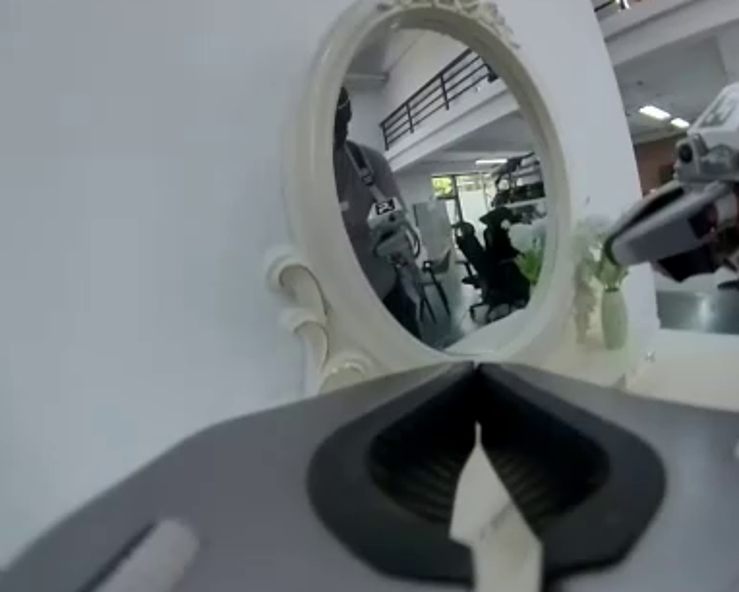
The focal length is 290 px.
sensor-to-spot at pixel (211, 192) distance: 32.8 cm.
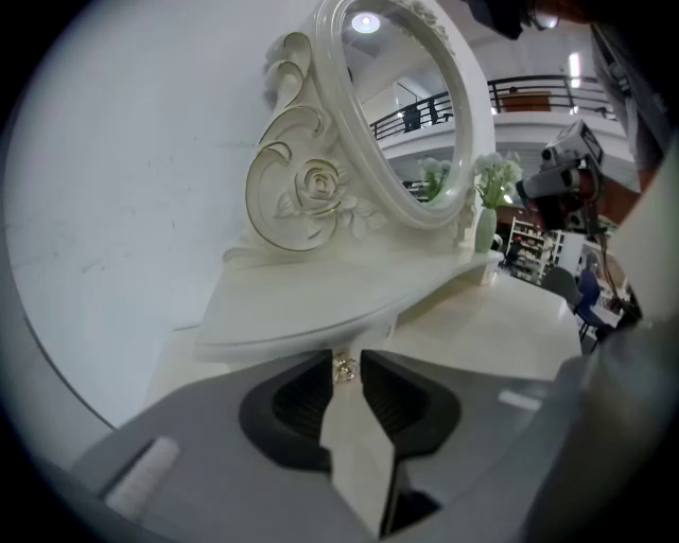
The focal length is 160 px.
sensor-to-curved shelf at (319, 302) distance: 12.7 cm.
